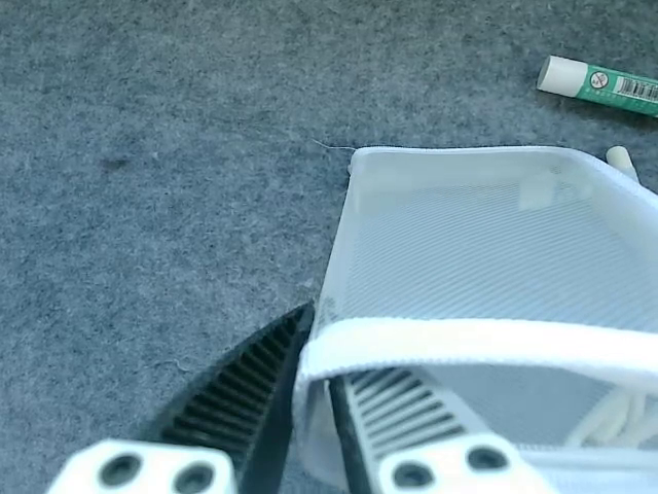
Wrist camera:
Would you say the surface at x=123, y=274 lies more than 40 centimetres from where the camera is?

No

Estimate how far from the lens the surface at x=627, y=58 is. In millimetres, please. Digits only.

291

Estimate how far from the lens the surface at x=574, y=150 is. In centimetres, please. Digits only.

27.2

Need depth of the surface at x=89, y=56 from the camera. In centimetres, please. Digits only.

31.8

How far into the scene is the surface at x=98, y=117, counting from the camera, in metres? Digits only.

0.311

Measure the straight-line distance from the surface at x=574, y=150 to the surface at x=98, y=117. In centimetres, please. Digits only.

30.2

